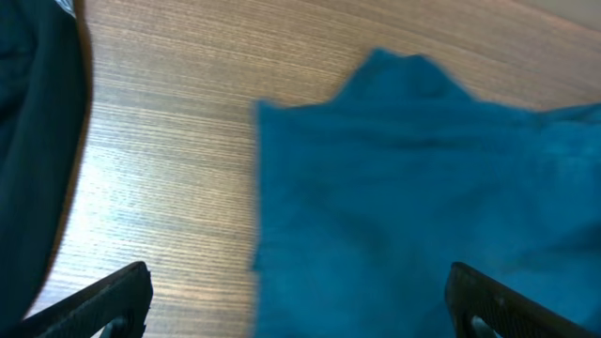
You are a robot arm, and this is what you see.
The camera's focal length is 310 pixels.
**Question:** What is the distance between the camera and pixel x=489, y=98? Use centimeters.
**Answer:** 32.4 cm

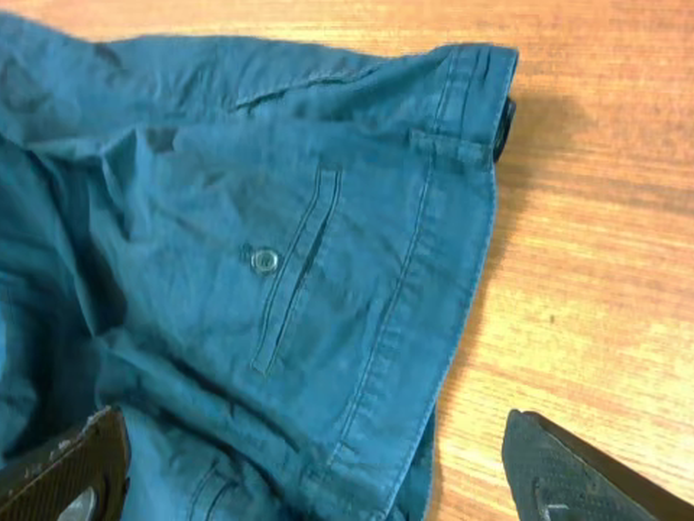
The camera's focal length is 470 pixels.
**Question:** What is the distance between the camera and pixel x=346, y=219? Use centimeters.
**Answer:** 26.2 cm

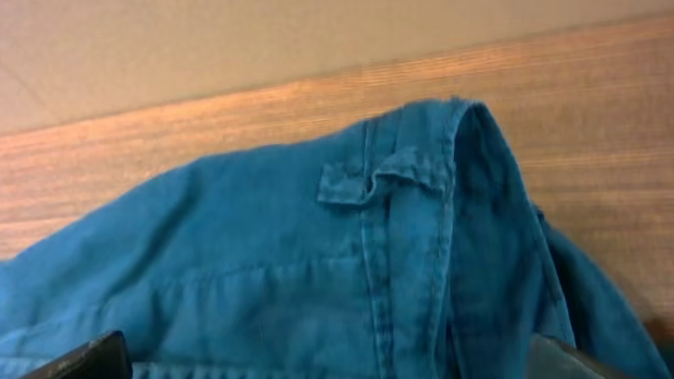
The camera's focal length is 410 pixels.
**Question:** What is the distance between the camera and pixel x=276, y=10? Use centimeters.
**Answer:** 25.5 cm

